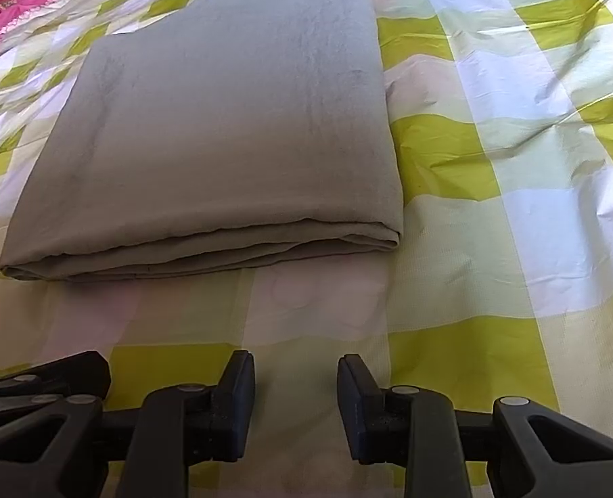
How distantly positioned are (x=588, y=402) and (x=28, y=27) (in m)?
0.872

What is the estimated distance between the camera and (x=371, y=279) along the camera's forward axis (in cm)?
18.7

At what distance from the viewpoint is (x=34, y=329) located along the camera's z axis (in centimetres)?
22.2

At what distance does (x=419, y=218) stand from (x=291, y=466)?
0.106 meters

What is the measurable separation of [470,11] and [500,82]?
0.276 feet

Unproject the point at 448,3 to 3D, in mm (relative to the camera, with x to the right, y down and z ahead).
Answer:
(99, -168, 308)

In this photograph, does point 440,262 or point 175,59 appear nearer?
point 440,262

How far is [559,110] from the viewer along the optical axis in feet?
0.722

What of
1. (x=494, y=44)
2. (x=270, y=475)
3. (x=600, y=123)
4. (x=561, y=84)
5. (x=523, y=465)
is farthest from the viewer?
(x=494, y=44)

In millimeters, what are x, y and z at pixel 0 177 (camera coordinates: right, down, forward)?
(-235, -55, 336)

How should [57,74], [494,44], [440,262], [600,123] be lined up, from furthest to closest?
[57,74], [494,44], [600,123], [440,262]

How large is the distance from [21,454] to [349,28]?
0.270 meters

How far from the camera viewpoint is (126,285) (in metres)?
0.221

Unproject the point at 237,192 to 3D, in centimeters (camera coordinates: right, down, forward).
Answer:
(-2.8, -2.3, 20.6)

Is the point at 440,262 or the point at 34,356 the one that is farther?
the point at 34,356

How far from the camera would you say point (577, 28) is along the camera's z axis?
0.833 ft

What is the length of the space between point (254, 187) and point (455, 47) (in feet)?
0.526

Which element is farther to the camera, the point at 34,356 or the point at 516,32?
the point at 516,32

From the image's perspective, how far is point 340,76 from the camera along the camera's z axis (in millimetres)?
245

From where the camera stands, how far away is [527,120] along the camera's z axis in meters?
0.223

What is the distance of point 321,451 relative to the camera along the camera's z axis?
0.152 metres

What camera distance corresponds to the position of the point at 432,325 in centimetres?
16.9

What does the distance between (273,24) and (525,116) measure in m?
0.164
